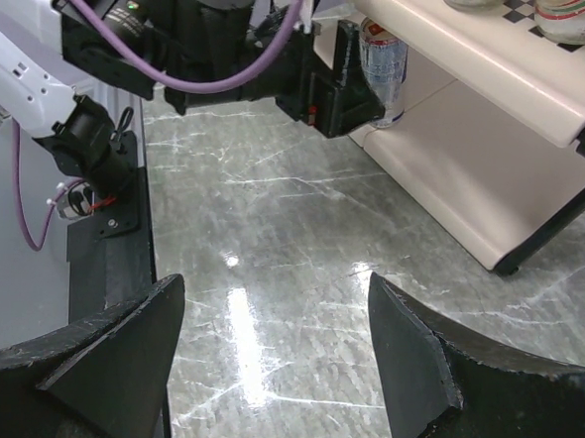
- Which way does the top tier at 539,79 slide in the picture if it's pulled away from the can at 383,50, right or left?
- Right
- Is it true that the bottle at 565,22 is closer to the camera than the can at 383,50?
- Yes
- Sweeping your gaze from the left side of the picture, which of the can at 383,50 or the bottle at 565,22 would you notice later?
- The bottle
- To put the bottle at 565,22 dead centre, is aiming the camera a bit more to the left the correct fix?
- No
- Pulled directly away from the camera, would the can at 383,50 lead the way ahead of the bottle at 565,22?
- Yes
